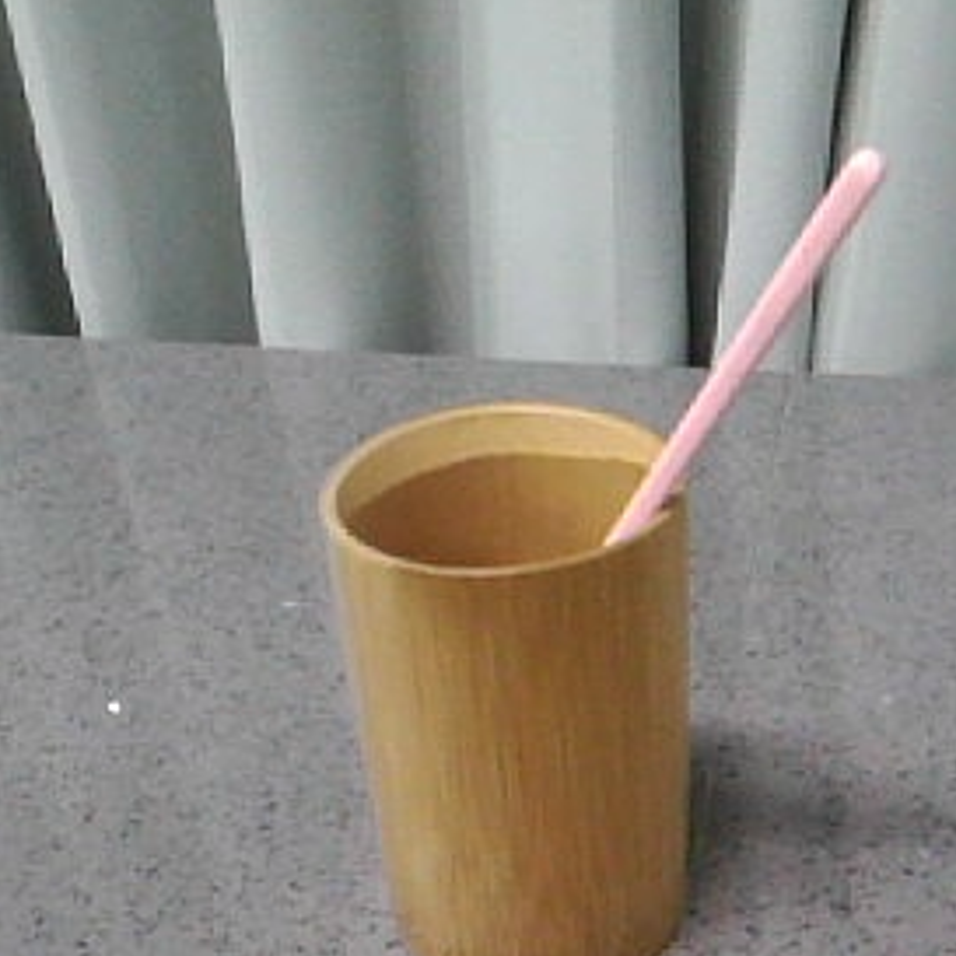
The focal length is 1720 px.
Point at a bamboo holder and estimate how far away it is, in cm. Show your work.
Position in the image: (516, 649)
Endpoints: (362, 725), (688, 676)
Apparent size = sqrt((688 - 362)^2 + (725 - 676)^2) = 330 px
True size: about 7.6 cm
Distance = focal length * true size / apparent size = 1720 * 7.6 / 330 = 39.6 cm
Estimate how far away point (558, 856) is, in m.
0.406
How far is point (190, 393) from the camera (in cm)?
71.6
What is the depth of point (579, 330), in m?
0.740
